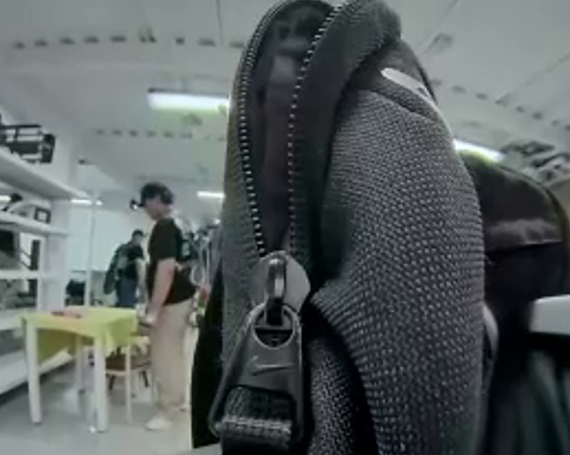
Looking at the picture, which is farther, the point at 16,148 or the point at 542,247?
the point at 16,148

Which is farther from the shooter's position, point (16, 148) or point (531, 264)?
point (16, 148)

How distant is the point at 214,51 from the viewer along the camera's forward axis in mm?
2603

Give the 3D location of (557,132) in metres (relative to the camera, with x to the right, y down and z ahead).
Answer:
(2.887, -1.117, 2.938)

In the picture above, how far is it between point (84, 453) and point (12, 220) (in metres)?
1.78

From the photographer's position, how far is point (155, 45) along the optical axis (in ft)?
8.38

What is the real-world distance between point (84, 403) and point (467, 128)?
15.124ft

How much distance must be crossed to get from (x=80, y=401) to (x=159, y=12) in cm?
311.4

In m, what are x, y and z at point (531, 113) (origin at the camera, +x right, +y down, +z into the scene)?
(2.447, -1.237, 2.852)

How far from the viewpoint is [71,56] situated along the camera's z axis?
8.130 feet

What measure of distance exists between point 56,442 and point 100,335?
0.80 meters

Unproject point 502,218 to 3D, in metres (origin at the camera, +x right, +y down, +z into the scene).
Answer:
(0.149, -0.010, 0.204)

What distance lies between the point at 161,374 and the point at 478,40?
10.952 feet

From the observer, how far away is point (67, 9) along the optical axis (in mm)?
2090

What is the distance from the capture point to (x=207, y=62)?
2602 millimetres

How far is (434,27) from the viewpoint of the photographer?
210.6 cm

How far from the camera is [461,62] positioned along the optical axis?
2.42 metres

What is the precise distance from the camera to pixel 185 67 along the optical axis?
258.6cm

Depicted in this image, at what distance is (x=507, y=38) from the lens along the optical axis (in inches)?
79.33

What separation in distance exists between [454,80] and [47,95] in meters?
4.13
